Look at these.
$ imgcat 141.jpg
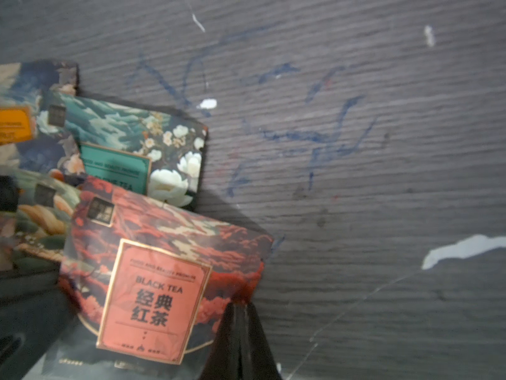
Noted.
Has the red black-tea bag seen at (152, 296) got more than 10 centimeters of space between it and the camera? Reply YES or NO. NO
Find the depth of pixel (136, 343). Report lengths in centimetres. about 8.2 centimeters
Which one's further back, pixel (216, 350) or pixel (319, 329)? pixel (319, 329)
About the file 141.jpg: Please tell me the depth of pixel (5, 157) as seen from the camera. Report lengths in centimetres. about 8.6 centimeters
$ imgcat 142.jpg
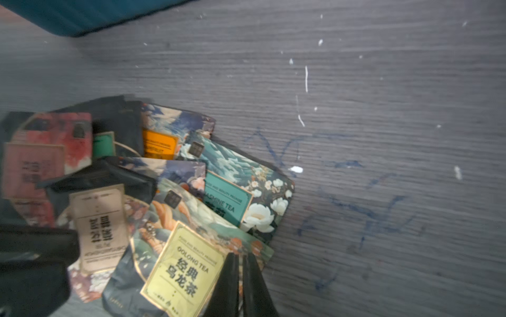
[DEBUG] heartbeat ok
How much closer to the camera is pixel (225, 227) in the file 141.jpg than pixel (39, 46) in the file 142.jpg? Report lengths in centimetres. 9.6 centimeters
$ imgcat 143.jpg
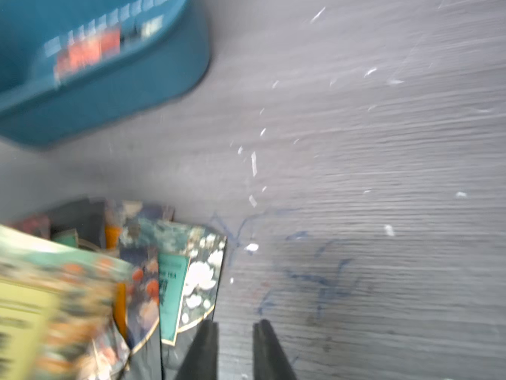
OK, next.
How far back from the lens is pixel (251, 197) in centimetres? about 17.6 centimeters
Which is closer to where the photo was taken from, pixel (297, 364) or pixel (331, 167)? pixel (297, 364)
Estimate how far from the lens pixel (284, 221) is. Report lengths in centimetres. about 16.5 centimeters
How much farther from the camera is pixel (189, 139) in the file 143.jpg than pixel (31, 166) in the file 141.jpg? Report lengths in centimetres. 12.1 centimeters
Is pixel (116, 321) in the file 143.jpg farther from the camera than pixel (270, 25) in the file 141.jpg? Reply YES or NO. YES
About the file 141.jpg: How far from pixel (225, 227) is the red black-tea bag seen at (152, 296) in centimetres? about 3.7 centimeters
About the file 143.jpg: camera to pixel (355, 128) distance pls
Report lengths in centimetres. about 17.4 centimeters
